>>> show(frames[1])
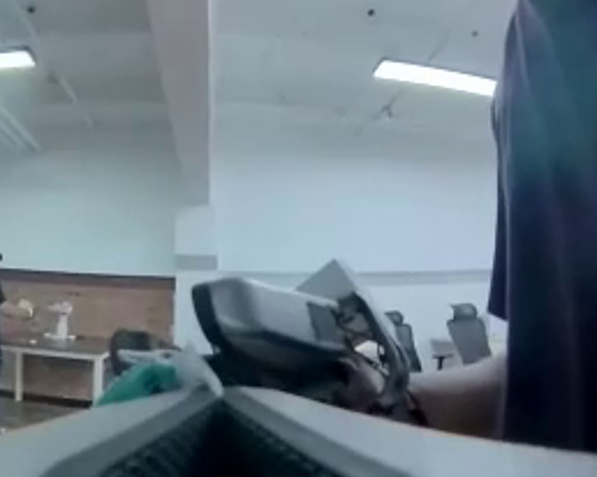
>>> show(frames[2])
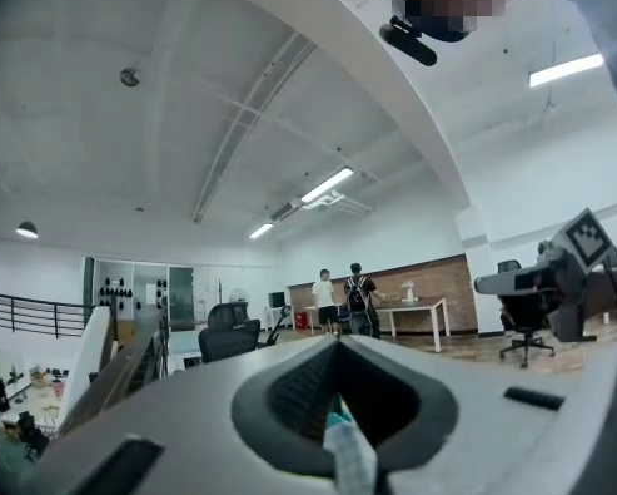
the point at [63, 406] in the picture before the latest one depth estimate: 2.80 m
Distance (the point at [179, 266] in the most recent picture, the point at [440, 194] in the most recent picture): 6.36 m
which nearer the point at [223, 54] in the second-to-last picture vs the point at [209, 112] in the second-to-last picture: The point at [209, 112] in the second-to-last picture
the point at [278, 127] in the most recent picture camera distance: 2.36 m
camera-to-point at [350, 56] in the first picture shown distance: 3.08 m
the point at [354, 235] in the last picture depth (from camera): 4.20 m
